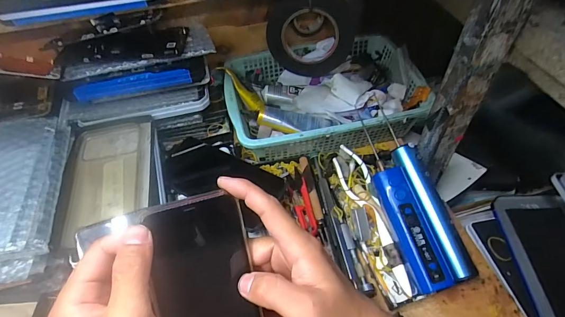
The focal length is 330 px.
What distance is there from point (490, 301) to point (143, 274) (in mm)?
336

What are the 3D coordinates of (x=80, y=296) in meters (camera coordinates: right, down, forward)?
(-0.130, 0.088, 0.210)

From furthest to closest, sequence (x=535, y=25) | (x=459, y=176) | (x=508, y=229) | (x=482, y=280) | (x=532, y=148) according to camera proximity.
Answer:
(x=532, y=148) > (x=459, y=176) > (x=508, y=229) > (x=482, y=280) > (x=535, y=25)

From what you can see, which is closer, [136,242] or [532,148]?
[136,242]

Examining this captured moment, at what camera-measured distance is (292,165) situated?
1.469ft

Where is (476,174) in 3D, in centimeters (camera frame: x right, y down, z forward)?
(28.0, 2.2, 47.1)

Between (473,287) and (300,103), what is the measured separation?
31.2 centimetres

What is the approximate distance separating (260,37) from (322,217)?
28.6 cm

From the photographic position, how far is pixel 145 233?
0.228 meters

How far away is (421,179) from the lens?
14.51 inches

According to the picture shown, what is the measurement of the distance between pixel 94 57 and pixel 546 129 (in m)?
0.679

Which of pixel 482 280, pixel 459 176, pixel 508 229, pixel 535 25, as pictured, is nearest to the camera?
pixel 535 25

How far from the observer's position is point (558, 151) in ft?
1.706

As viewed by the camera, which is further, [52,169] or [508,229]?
[508,229]

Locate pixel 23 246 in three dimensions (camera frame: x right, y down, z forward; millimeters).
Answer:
(-234, 80, 295)

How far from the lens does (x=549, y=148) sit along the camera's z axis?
1.751 ft

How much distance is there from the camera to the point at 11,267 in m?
0.306

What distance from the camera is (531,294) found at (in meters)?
0.348

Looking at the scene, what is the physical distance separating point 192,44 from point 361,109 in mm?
244

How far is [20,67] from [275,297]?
46.3cm

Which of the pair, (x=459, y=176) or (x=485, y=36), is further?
(x=459, y=176)

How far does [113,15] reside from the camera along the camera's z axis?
366 millimetres

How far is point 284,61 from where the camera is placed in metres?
0.509
